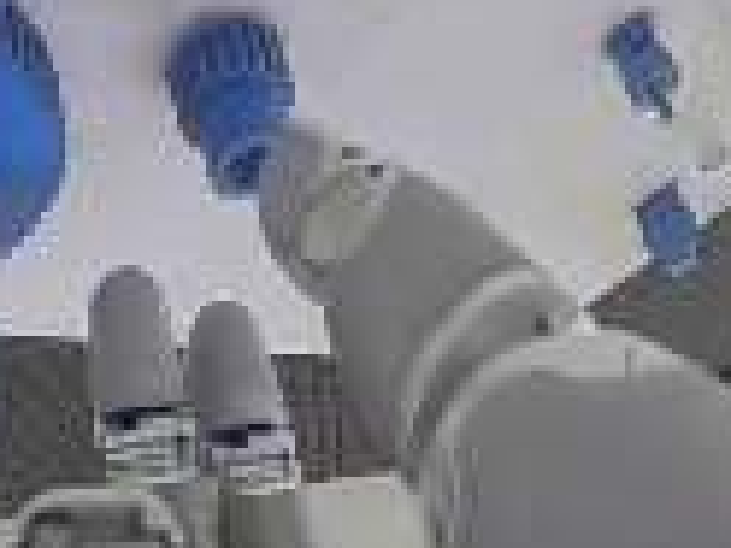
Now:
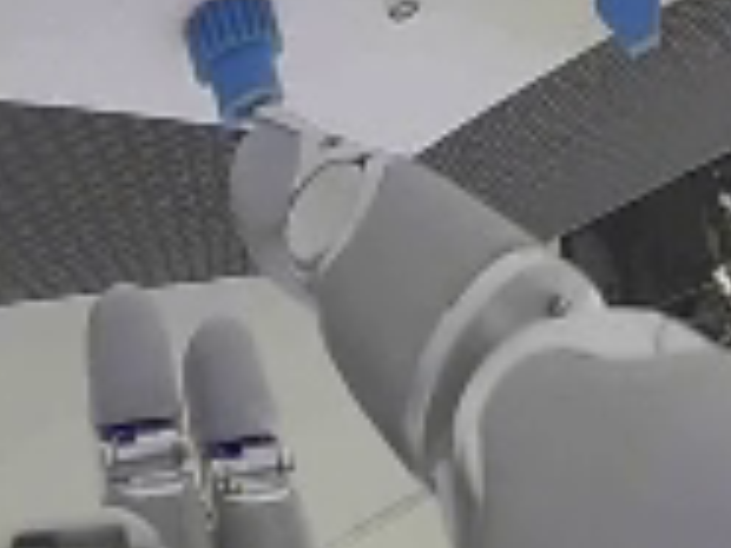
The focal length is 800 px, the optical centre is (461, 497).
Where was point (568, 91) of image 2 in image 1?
[627, 303]
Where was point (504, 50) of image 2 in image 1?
[569, 281]
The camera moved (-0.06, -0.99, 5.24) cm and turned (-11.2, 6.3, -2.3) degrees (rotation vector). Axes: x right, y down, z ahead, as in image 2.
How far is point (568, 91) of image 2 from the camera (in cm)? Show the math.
Same point in image 1: (627, 303)
Lens distortion: too large to triangulate
Depth ≈ 35.1 cm
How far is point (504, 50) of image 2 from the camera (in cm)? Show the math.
Same point in image 1: (569, 281)
Lens distortion: too large to triangulate
Depth ≈ 27.2 cm
